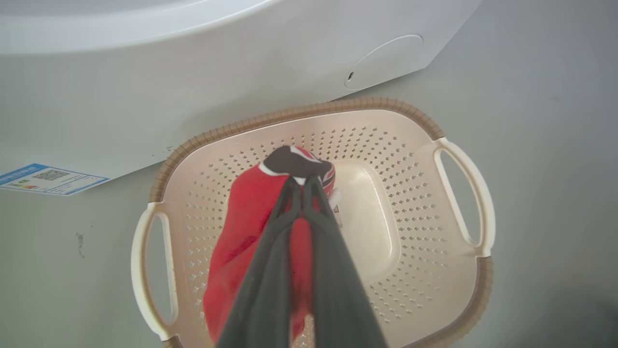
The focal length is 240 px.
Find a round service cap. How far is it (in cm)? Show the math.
Pixel: (383, 60)
Opposite edges: (349, 74), (420, 49)
Size in the image = √((420 - 349)² + (74 - 49)²) = 75 px
Real size ≈ 10.2 cm
Distance = focal length · real size / size in the image = 240 · 10.2 / 75 = 32.6 cm
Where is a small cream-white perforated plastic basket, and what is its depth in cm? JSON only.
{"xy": [299, 112], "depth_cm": 25.1}
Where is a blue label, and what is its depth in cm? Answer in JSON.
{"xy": [48, 178], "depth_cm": 29.7}
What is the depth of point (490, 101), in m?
0.430
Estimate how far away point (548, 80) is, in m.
0.442
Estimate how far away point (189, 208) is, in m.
0.276
